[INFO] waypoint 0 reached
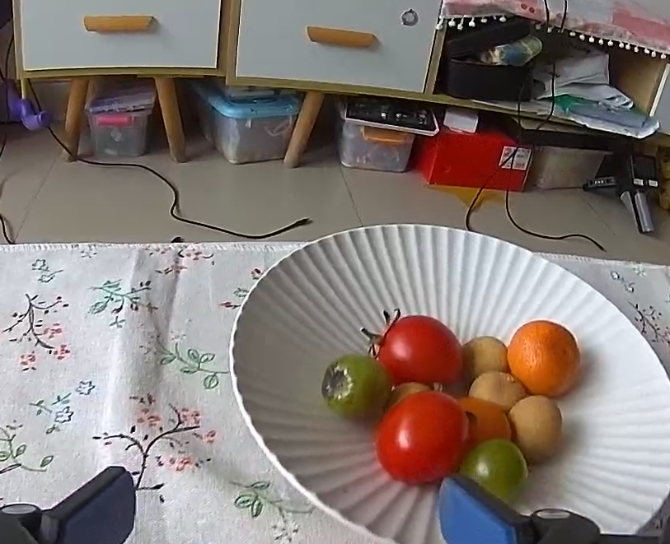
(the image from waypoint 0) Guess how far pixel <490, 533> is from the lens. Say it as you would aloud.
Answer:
Eleven centimetres.
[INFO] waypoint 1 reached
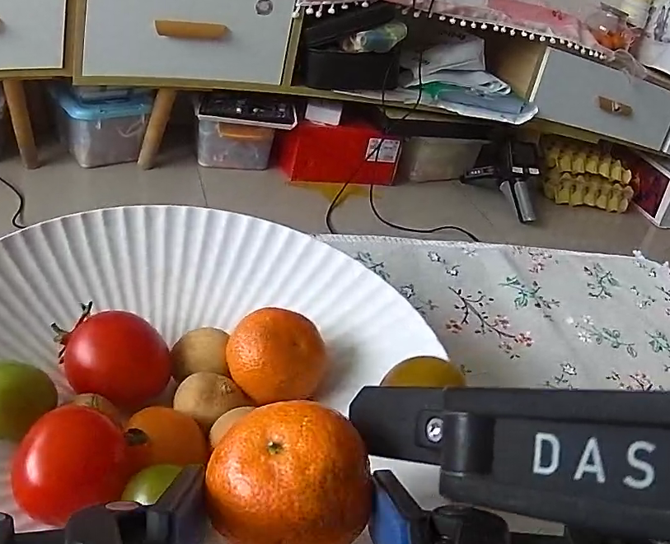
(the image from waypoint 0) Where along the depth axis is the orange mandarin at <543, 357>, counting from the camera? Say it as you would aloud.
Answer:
Twenty-seven centimetres.
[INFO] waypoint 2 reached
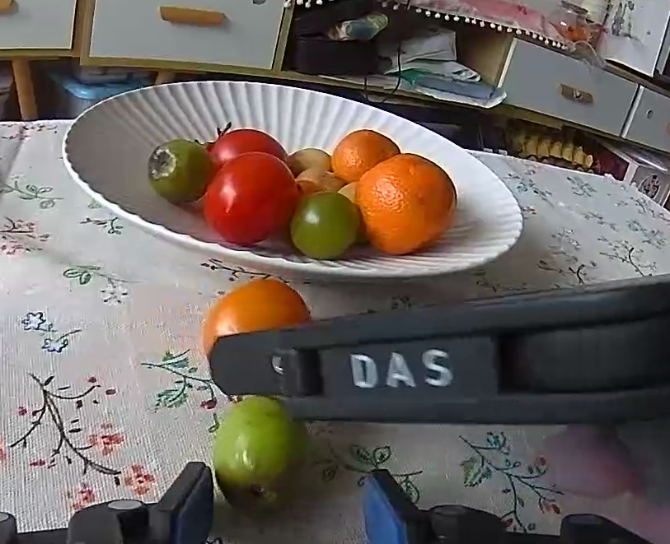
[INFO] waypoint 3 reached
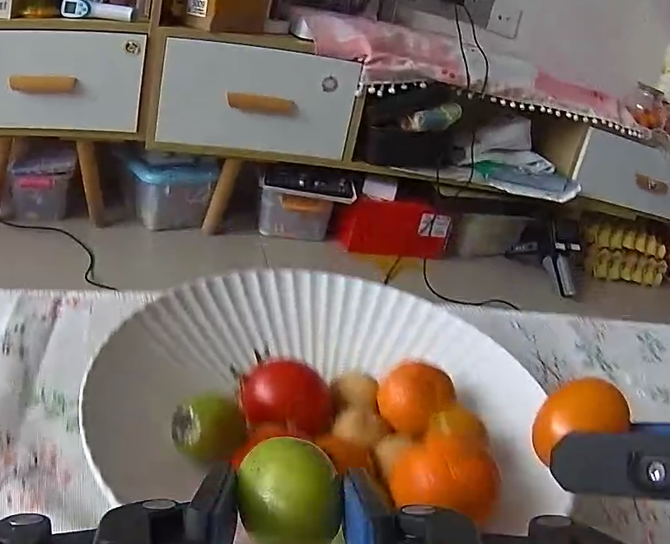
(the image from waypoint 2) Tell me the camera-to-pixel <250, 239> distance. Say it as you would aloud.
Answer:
Twenty-three centimetres.
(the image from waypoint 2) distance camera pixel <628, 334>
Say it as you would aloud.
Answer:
Eight centimetres.
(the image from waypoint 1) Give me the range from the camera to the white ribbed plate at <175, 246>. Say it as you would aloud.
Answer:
Twenty-eight centimetres.
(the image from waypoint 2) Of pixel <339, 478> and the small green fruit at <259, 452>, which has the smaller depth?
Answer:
The small green fruit at <259, 452>.
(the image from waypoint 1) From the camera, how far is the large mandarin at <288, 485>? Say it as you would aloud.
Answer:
Thirteen centimetres.
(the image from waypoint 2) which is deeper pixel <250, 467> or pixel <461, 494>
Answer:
Pixel <461, 494>.
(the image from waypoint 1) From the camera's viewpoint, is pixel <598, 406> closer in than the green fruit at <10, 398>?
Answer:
Yes.
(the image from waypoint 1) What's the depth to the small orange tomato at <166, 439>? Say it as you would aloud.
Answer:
Nineteen centimetres.
